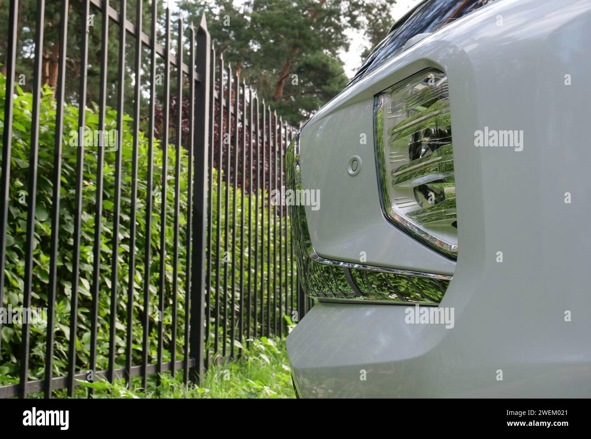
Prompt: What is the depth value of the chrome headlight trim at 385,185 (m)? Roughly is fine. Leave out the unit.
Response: 1.82

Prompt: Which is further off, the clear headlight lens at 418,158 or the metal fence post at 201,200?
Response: metal fence post

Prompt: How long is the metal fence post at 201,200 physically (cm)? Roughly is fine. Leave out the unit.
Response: 148

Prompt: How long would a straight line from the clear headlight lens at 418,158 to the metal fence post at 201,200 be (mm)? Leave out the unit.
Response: 1692

